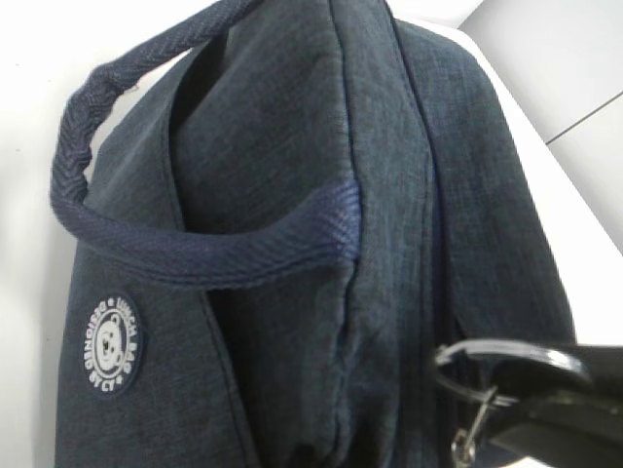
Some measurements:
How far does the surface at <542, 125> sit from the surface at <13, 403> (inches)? 28.9in.
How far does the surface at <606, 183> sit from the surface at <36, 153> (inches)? 27.5in.
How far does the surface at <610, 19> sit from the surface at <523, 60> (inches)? 4.8in.
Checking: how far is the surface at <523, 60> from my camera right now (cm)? 73.9cm.
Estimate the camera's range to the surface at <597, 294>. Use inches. 21.6in.
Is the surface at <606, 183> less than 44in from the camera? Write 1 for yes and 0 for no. 1
